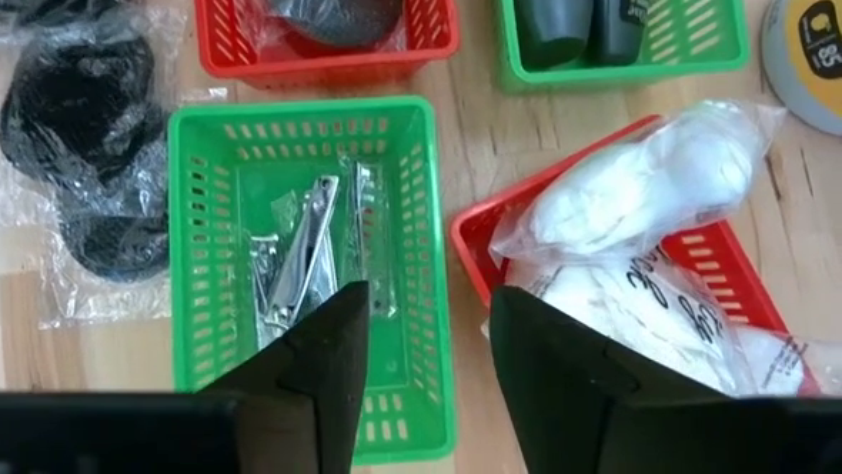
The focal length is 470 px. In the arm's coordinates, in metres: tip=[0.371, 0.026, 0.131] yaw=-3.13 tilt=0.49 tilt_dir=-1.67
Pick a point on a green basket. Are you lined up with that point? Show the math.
Green basket: pixel (250, 150)
Spot straight below the gripper: (391, 287)
Error right in the picture ≈ -0.071 m
Error up in the picture ≈ 0.068 m
Picture right, in the arm's axes = (cos(yaw), sin(yaw)) = (cos(-3.13), sin(-3.13)) = (-1.000, -0.012)
Picture up, in the arm's axes = (-sin(yaw), cos(yaw)) = (0.012, -1.000)
Move = error right × picture right + error up × picture up = -0.071 × (-1.000, -0.012) + 0.068 × (0.012, -1.000) = (0.072, -0.067) m
New position = tip + move = (0.371, 0.026) + (0.072, -0.067) = (0.443, -0.041) m
Length of the move = √(0.072² + (-0.067)²) = 0.098 m
Lined up (within 0.02 m)? 0.098 ≥ 0.02, so no
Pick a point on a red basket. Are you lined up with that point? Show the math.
Red basket: pixel (286, 67)
Spot straight below the gripper: (391, 287)
Error right in the picture ≈ -0.049 m
Error up in the picture ≈ 0.094 m
Picture right, in the arm's axes = (cos(yaw), sin(yaw)) = (cos(-3.13), sin(-3.13)) = (-1.000, -0.012)
Picture up, in the arm's axes = (-sin(yaw), cos(yaw)) = (0.012, -1.000)
Move = error right × picture right + error up × picture up = -0.049 × (-1.000, -0.012) + 0.094 × (0.012, -1.000) = (0.050, -0.093) m
New position = tip + move = (0.371, 0.026) + (0.050, -0.093) = (0.421, -0.067) m
Length of the move = √(0.050² + (-0.093)²) = 0.106 m
Lined up (within 0.02 m)? 0.106 ≥ 0.02, so no
